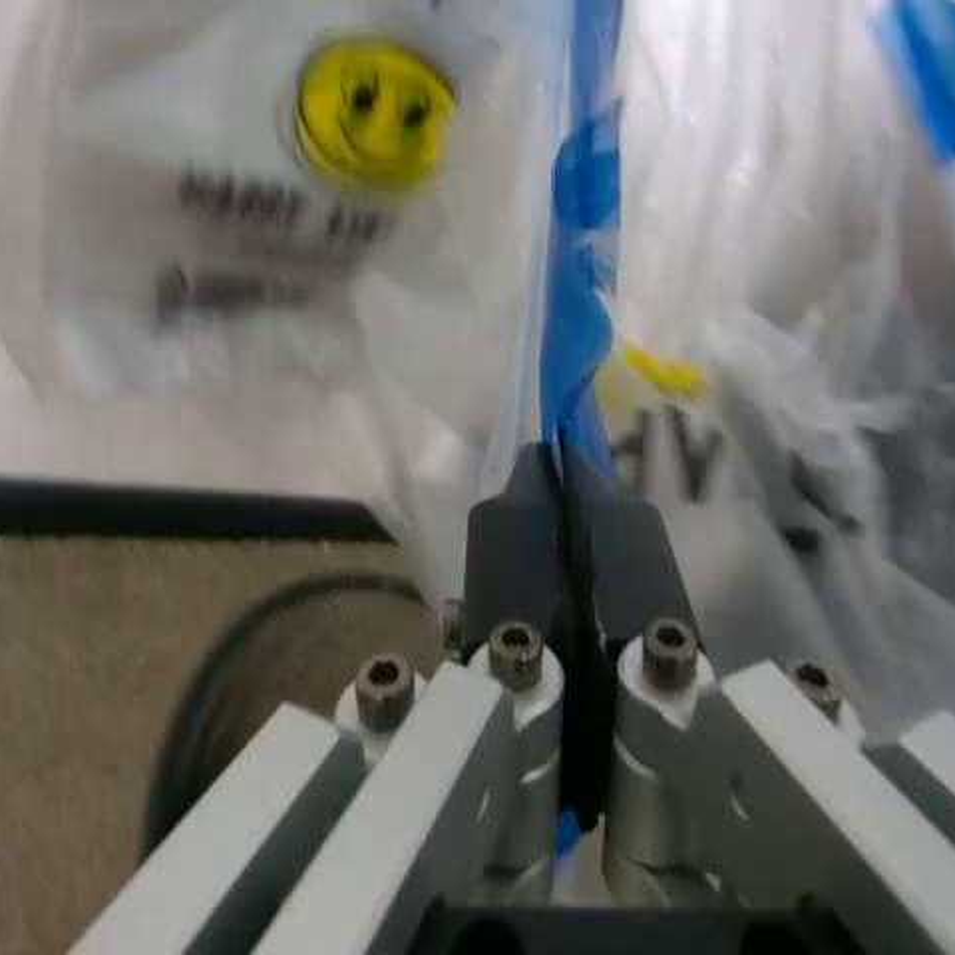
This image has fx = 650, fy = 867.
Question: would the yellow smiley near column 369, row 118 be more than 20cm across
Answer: Nope.

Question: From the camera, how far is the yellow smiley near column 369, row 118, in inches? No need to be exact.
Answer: Approximately 16in.

